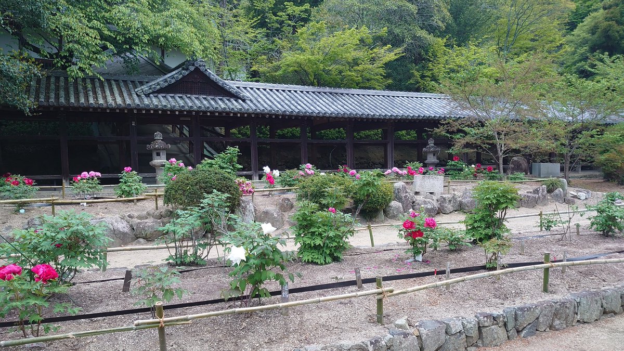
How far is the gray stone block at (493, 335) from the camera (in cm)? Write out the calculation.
Opposite edges: (479, 336), (507, 336)
Real span ≈ 31.3 cm
Apparent span = 507 − 479 = 28 px
Focal length ≈ 380 px
Distance = focal length × real span / apparent span = 380 × 31.3 / 28 = 424.8 cm
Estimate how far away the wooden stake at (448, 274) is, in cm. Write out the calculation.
Opposite edges: (448, 262), (447, 290)
Real span ≈ 35.7 cm
Apparent span = √((448 − 447)² + (290 − 262)²) = 28 px
Distance = focal length × real span / apparent span = 380 × 35.7 / 28 = 484.5 cm
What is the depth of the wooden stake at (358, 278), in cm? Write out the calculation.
Opposite edges: (356, 267), (360, 289)
Real span ≈ 25.8 cm
Apparent span = √((360 − 356)² + (289 − 267)²) = 22 px
Distance = focal length × real span / apparent span = 380 × 25.8 / 22 = 445.6 cm
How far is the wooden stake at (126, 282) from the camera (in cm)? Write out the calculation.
Opposite edges: (129, 269), (124, 292)
Real span ≈ 28.5 cm
Apparent span = √((129 − 124)² + (292 − 269)²) = 24 px
Distance = focal length × real span / apparent span = 380 × 28.5 / 24 = 451.2 cm
